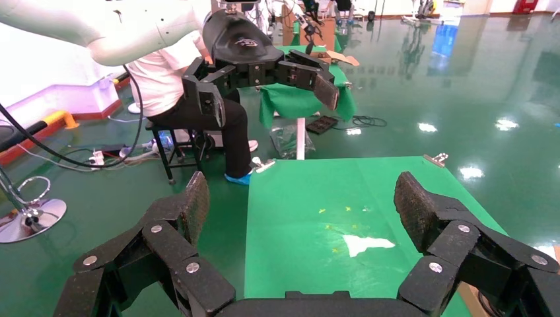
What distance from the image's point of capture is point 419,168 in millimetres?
855

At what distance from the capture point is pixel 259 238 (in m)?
0.635

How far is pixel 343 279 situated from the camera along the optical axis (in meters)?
0.549

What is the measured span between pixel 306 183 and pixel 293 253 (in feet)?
0.777

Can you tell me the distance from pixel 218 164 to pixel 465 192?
1599mm

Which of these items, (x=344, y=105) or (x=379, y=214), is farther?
(x=344, y=105)

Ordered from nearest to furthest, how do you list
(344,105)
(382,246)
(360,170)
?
(382,246) → (360,170) → (344,105)

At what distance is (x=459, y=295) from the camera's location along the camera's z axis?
0.516m

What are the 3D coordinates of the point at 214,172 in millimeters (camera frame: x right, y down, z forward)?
(-463, 75, 1974)

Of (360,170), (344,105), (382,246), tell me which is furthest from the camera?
(344,105)

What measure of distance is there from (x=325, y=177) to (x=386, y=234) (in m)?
0.239

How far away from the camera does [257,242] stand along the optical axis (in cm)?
62.6

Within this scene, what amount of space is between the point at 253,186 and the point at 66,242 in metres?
1.383

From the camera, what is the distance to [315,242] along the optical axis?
62.5 centimetres

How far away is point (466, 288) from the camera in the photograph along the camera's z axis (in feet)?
1.707

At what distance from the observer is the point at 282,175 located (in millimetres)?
824

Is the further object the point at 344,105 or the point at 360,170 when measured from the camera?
the point at 344,105

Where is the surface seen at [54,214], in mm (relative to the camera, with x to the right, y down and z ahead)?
(-1350, 316, 1692)

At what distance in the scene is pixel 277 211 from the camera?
2.315ft

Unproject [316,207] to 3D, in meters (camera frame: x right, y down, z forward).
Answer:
(0.086, 0.114, 0.713)

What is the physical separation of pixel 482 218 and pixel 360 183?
29.3cm

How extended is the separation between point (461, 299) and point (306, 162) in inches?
19.99

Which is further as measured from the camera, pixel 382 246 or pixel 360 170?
pixel 360 170
